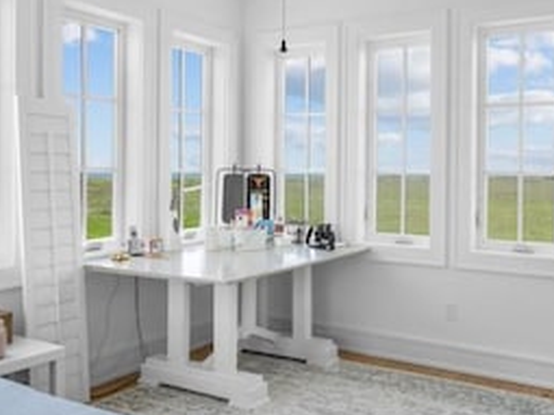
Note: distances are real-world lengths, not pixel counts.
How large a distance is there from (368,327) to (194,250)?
4.41ft

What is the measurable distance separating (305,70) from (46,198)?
2.18 metres

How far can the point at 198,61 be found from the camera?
4.91m

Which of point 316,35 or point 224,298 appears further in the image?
point 316,35

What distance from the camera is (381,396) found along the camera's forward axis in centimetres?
367

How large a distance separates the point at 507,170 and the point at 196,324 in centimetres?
247

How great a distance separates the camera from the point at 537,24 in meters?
3.79

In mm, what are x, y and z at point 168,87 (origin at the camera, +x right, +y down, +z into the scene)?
(-717, -826, 4375)

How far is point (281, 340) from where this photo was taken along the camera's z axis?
4.47m

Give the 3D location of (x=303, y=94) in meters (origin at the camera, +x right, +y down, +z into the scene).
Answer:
(0.23, -0.88, 4.85)

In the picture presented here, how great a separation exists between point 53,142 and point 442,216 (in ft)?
7.99

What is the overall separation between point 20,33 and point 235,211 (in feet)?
6.06

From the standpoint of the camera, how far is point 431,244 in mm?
4210

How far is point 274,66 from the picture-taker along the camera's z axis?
4952 mm

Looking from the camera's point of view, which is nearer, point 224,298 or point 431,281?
point 224,298

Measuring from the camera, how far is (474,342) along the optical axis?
4.05 m

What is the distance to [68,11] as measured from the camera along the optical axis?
3911mm

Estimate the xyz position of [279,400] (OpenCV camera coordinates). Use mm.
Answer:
(36, 1092, 3645)

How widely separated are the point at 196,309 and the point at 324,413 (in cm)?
158

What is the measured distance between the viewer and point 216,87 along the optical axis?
501 centimetres
